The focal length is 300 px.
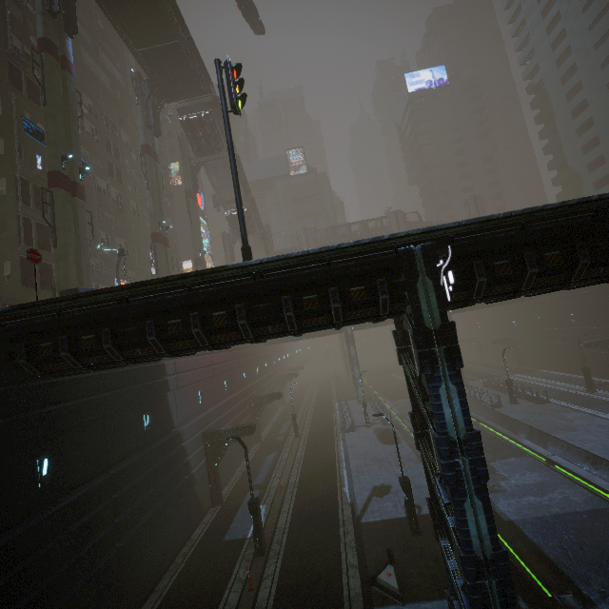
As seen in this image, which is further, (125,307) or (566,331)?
(566,331)

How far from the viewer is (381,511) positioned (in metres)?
16.7

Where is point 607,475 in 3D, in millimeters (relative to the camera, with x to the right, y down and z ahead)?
(17527, 9878, 17609)

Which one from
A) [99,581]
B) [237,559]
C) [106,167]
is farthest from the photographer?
[106,167]

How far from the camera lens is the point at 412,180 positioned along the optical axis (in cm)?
7938

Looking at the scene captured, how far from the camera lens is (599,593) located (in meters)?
11.3

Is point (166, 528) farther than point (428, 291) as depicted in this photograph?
Yes

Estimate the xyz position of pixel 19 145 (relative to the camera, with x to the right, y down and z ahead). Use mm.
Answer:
(-20649, -11548, 22062)

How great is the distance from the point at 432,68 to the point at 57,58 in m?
81.4

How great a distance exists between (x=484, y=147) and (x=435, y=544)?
8136 cm

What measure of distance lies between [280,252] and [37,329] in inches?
1967

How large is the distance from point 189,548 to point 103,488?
7587 mm

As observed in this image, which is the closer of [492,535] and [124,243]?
[492,535]

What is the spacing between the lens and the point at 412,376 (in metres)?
10.2

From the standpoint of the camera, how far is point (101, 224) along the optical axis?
103 feet

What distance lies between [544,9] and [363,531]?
255 feet

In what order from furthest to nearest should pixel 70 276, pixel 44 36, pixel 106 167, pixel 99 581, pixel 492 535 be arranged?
pixel 106 167, pixel 44 36, pixel 70 276, pixel 99 581, pixel 492 535

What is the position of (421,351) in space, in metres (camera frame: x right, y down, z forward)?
(3.27, 1.32, 8.54)

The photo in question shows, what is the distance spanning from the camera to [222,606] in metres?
12.2

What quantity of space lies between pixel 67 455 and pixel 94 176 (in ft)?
102

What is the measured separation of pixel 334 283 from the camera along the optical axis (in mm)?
8617

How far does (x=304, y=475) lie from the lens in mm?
22891

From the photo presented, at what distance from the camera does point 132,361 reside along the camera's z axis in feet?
31.5
